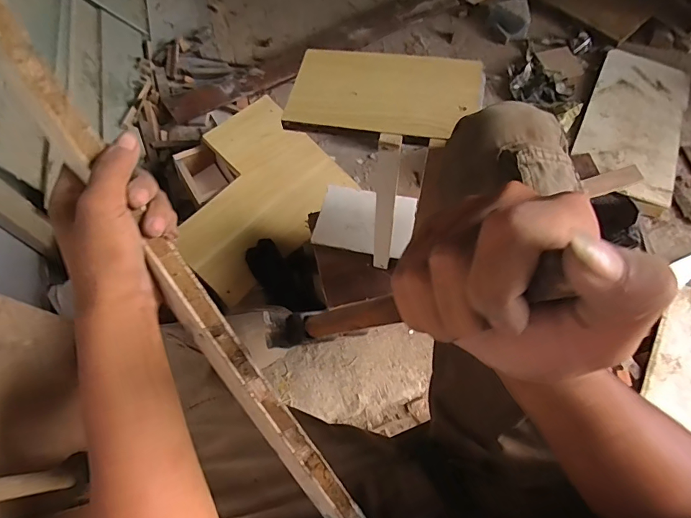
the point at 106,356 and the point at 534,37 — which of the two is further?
the point at 534,37

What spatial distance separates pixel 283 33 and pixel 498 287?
159.7cm

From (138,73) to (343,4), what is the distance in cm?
76.0

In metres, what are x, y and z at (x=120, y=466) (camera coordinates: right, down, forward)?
(-0.135, 0.124, 0.253)

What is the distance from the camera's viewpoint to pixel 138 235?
28.5 cm

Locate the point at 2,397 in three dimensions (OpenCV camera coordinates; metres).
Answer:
(-0.550, 0.222, 0.675)

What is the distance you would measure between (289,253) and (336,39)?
0.806 m

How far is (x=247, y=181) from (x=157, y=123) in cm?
44.2

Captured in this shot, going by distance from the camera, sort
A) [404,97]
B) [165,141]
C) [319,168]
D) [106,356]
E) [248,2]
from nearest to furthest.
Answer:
[106,356] < [404,97] < [319,168] < [165,141] < [248,2]

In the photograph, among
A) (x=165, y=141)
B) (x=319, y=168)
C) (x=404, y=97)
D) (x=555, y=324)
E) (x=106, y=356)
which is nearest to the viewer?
(x=555, y=324)

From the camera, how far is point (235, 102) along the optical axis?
1304 mm

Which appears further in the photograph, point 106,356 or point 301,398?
point 301,398

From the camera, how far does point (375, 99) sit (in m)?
0.566

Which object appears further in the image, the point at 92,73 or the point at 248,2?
the point at 248,2

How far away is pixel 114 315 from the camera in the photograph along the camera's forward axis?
0.269 m

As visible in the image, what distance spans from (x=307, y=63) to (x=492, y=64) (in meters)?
1.015

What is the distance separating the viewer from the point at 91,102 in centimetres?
117.4

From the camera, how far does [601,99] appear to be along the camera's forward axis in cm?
126.4

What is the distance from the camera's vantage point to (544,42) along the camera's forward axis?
1.428 meters

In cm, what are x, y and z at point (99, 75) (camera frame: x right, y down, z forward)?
(-74.0, -55.2, 126.5)

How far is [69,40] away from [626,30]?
1702 millimetres

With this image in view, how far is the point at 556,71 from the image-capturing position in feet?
4.424

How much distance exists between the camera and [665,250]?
1079 mm
